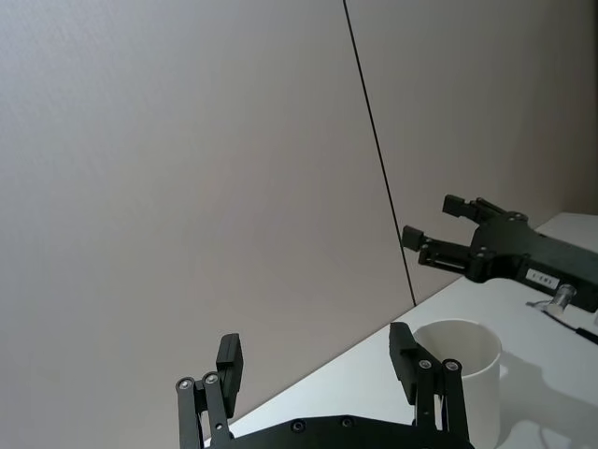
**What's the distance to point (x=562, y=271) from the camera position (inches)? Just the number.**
10.3

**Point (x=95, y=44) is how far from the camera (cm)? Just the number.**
37.1

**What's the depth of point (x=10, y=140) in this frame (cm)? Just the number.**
34.9

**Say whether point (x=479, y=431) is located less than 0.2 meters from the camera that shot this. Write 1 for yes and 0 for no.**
0

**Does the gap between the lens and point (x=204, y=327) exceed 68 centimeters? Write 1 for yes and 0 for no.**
0

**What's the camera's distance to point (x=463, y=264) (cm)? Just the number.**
29.8

